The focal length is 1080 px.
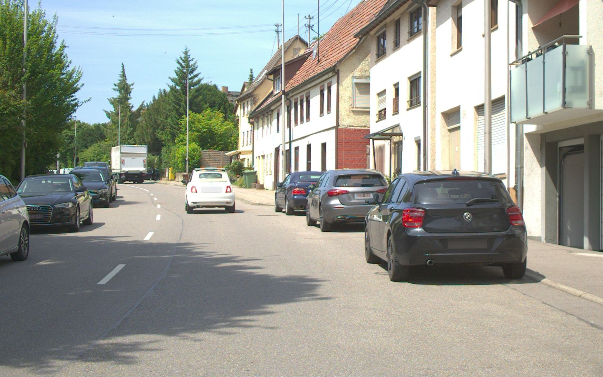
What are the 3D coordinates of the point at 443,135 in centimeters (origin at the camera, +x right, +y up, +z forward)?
(449, 152, 3348)

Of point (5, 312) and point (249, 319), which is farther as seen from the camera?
point (5, 312)

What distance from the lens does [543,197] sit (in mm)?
23481

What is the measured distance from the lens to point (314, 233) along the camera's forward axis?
24.1m

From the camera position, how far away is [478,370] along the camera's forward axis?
26.7 feet

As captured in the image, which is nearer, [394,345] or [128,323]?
[394,345]

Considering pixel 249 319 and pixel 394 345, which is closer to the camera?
pixel 394 345

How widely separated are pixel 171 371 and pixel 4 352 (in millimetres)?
1776

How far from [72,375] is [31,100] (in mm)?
33413

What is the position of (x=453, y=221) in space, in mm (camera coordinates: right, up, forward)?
(1922, -462, 13416)

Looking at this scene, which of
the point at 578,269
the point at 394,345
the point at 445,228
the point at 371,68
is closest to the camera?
the point at 394,345

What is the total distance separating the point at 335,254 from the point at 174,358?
984cm

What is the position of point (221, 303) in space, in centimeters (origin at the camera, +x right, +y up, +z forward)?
(-88, -134, 1223)

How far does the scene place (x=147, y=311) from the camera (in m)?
11.7

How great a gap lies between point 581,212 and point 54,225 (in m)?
12.6

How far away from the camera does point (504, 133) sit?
1045 inches

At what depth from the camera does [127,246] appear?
21.4 m

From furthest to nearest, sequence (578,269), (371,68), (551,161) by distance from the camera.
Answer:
(371,68)
(551,161)
(578,269)

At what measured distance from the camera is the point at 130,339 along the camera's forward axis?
384 inches

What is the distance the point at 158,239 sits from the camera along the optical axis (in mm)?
23362

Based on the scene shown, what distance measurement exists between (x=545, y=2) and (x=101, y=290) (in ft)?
40.3

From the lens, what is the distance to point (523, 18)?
80.2ft

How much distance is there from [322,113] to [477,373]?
4090 centimetres
